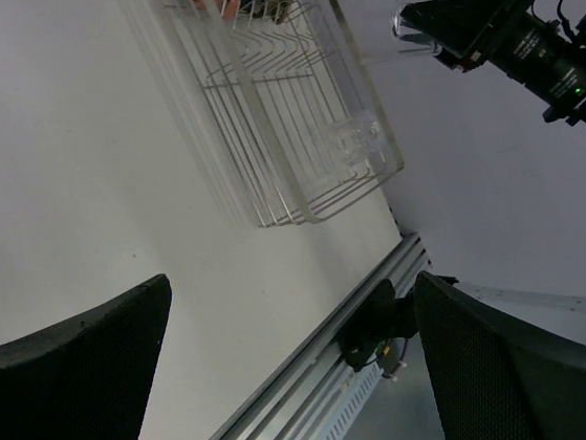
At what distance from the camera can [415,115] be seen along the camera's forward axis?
33.07 inches

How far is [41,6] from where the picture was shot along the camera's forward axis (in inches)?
16.31

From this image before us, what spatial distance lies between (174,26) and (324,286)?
1.375ft

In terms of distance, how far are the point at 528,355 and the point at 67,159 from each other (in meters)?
0.418

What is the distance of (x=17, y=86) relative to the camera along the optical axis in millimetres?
376

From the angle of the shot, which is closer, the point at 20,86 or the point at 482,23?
the point at 20,86

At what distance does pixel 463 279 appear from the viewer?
906 millimetres

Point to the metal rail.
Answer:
(298, 396)

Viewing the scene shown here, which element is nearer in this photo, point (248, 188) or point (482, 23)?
point (482, 23)

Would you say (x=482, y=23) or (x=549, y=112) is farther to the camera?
(x=549, y=112)

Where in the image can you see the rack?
(371,103)

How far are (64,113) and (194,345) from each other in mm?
269

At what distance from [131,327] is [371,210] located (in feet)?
2.354

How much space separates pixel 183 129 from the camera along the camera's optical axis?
1.665ft

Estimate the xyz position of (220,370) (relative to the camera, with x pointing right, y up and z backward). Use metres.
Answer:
(-0.081, -0.168, -0.455)

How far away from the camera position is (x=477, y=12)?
41.0 cm

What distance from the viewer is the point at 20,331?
32.6cm

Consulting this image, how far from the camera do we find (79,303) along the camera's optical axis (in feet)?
1.197

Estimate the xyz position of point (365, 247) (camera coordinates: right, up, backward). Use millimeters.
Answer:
(131, -51, -748)
